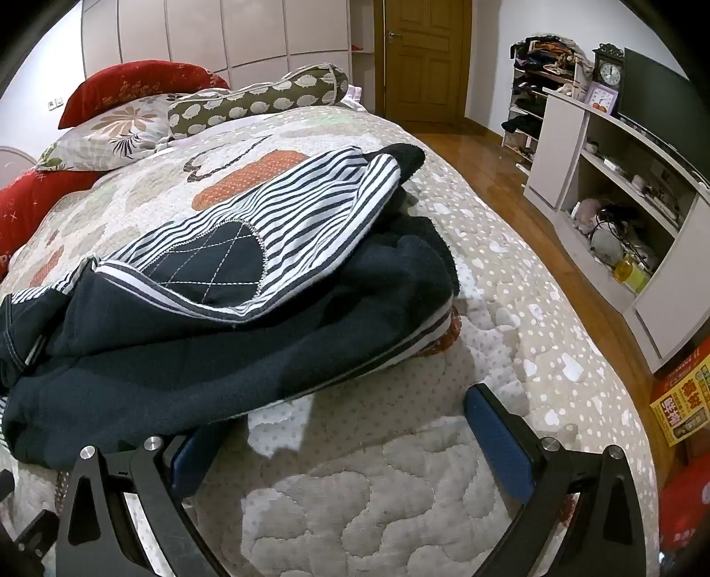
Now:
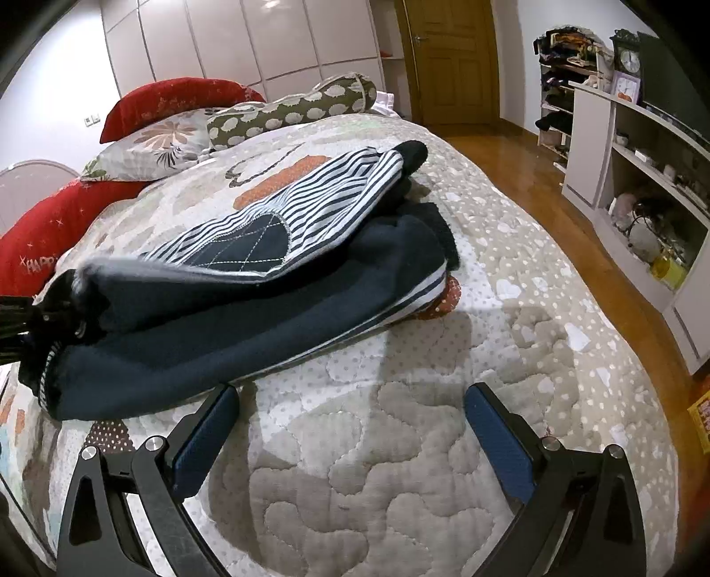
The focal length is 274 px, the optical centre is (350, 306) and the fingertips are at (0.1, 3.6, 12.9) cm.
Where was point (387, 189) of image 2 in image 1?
[385, 204]
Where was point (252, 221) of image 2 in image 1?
[215, 228]
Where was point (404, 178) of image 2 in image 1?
[399, 188]
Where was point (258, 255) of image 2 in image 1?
[227, 275]
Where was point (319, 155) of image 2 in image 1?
[289, 150]
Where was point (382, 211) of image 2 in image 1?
[377, 227]
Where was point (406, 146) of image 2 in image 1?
[400, 150]
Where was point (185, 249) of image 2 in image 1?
[138, 259]
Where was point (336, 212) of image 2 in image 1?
[319, 225]
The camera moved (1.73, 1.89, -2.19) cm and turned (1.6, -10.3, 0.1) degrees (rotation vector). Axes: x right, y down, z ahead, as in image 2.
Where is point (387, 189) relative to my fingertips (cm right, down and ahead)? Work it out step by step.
In image 1: (385, 204)
Lens distortion: small
Corrected for the turn = (385, 204) rotated by (-1.6, 10.3, -0.1) degrees = (436, 209)
Disparity in x = 436 − 387 = 49 px
Pixels from centre = 436 − 350 = 86 px
Depth = (focal length × move right − pixels from centre × move ahead) ÷ disparity = (274 × 1.73 − 86 × (-2.19)) ÷ 49 = (474.02 − (-188.34)) ÷ 49 = 662.36 ÷ 49 = 13.5 cm
Right of the camera ≈ 2.0 cm
Down from the camera ≈ -6.2 cm
Offset = (right, down, depth) − fingertips = (2.0, -6.2, 13.5) − (0.1, 3.6, 12.9) = (1.9, -9.8, 0.6) cm
Would closing now pinch that exact spot? no
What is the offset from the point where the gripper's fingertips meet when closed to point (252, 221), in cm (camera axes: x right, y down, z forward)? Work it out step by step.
In image 1: (215, 228)
Lens distortion: too large to triangulate
Depth by eye ≈ 18.6 cm
Right of the camera ≈ -7.2 cm
Down from the camera ≈ -6.3 cm
Offset = (right, down, depth) − fingertips = (-7.2, -6.3, 18.6) − (0.1, 3.6, 12.9) = (-7.3, -9.9, 5.7) cm
Would closing now pinch that exact spot? no
